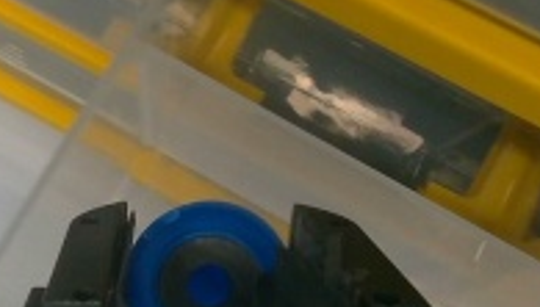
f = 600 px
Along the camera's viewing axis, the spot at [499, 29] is 12 centimeters out.
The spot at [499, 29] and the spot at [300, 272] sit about 6 centimeters from each other.
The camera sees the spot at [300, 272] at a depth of 10 centimeters.
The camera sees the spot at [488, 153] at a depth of 22 centimeters.
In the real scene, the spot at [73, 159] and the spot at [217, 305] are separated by 4 centimeters, point to point.
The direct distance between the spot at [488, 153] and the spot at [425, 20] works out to 11 centimeters.
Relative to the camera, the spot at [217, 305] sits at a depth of 11 centimeters.
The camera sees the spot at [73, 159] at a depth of 11 centimeters.
